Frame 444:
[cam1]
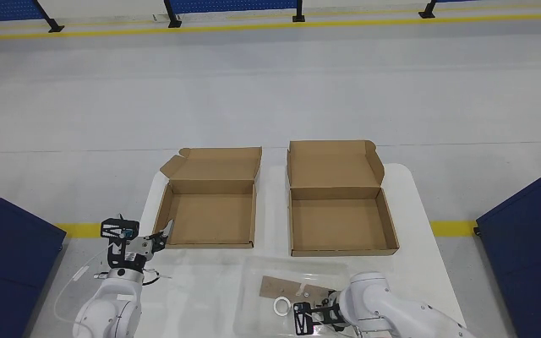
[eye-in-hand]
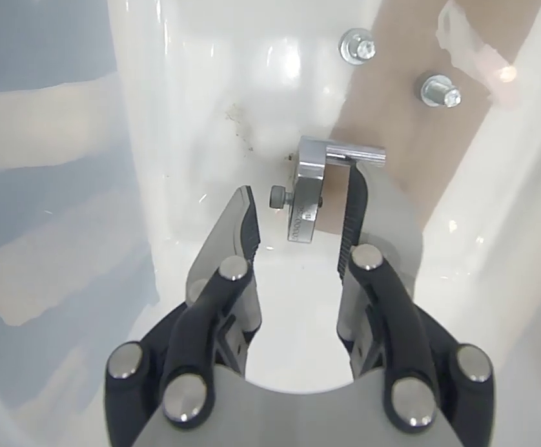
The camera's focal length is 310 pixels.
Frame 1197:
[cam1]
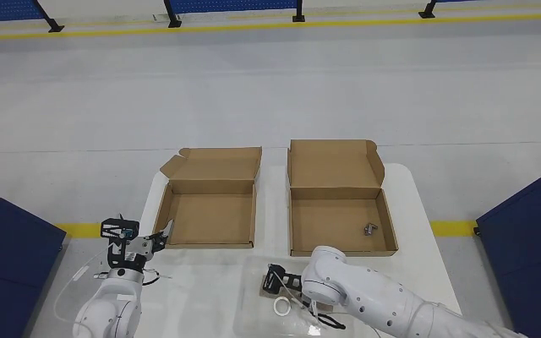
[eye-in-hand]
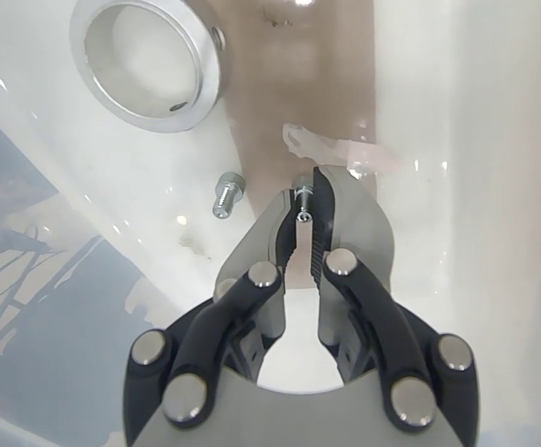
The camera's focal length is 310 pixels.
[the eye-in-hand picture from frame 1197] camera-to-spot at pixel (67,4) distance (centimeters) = 9.7
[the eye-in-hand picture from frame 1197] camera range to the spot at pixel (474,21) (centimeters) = 8.8
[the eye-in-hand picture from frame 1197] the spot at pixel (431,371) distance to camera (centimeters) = 6.8
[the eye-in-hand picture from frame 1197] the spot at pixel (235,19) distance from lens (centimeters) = 9.6
